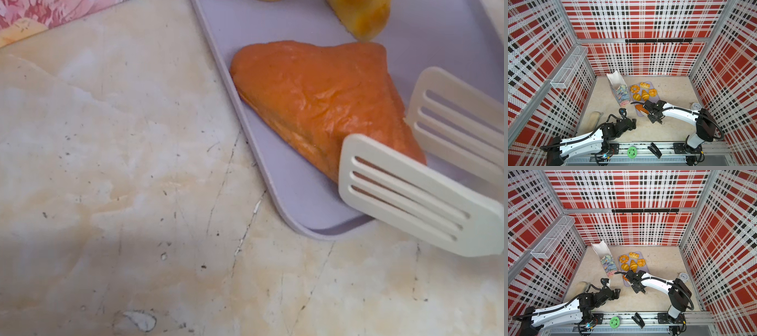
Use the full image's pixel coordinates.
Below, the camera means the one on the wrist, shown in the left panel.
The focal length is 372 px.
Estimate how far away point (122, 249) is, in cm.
19.8
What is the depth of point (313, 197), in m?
0.242
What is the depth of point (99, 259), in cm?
19.3
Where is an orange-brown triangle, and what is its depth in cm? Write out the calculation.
Position in the image: (318, 98)
Opposite edges: (313, 44), (339, 165)
Size in the image = sqrt((339 - 313)^2 + (165 - 44)^2) = 124 px
Actual size: about 7.1 cm
Distance from the camera = focal length * actual size / size in the image = 372 * 7.1 / 124 = 21.3 cm
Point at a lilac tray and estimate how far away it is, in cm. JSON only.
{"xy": [467, 37], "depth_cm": 33.5}
